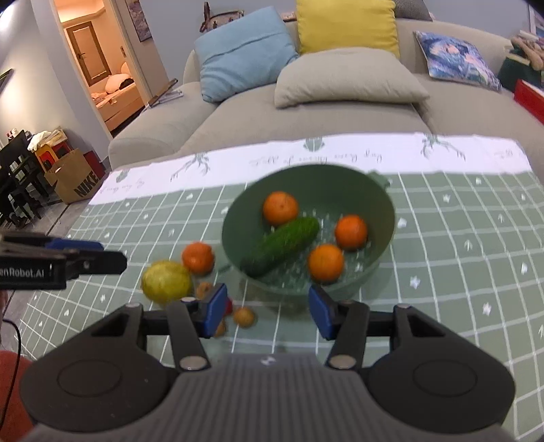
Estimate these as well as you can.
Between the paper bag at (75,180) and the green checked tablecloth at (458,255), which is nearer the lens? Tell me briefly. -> The green checked tablecloth is in front.
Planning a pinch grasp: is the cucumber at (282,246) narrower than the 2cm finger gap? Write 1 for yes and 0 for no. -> 0
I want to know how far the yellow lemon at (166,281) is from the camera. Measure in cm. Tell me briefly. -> Maybe 29.2cm.
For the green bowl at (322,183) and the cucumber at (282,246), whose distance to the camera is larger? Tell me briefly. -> That's the green bowl.
